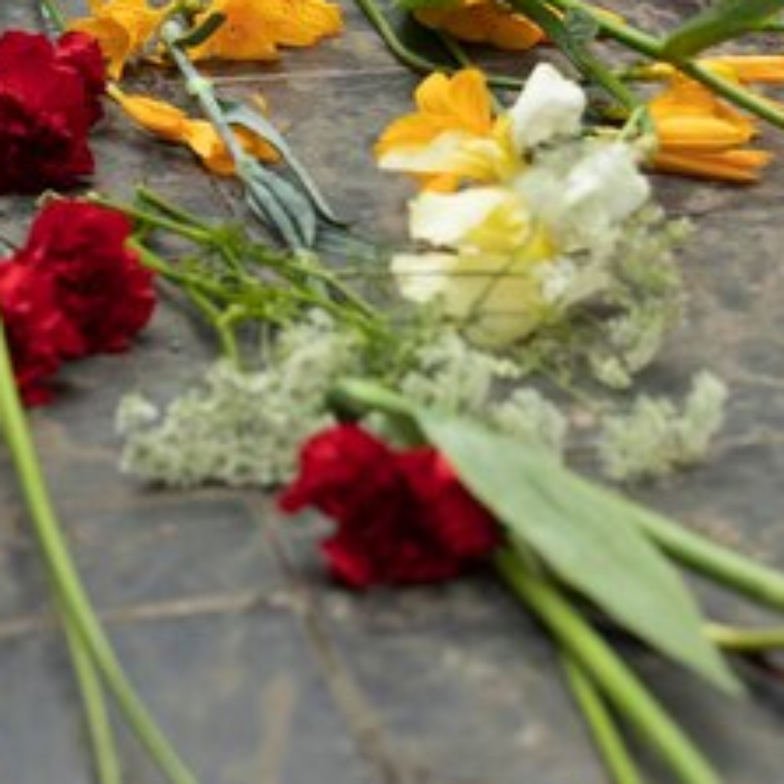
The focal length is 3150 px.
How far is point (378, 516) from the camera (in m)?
1.509
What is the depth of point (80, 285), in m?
1.741
